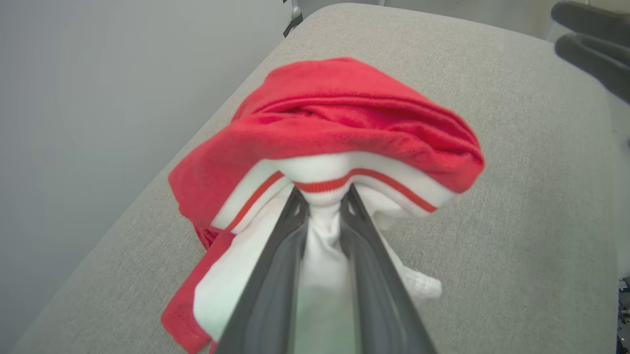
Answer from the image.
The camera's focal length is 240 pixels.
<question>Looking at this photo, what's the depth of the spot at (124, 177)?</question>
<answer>46.2 cm</answer>
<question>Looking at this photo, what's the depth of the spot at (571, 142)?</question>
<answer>26.2 cm</answer>
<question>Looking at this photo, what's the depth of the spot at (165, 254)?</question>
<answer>23.6 cm</answer>
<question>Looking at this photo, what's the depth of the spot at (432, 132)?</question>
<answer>8.5 cm</answer>
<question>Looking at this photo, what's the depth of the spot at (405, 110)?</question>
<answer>8.4 cm</answer>
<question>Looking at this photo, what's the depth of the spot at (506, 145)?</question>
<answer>26.2 cm</answer>
